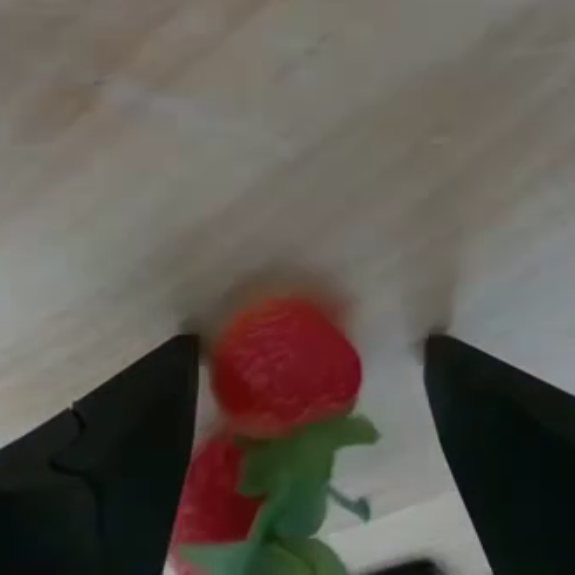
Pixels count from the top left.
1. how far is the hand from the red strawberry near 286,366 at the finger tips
0.6 inches.
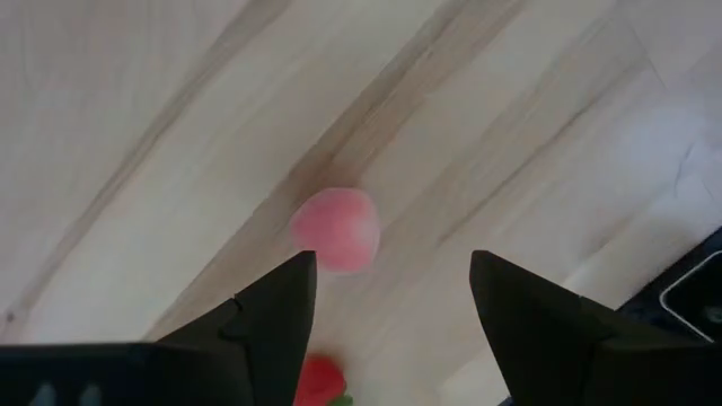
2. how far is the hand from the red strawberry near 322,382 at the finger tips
3.8 inches.
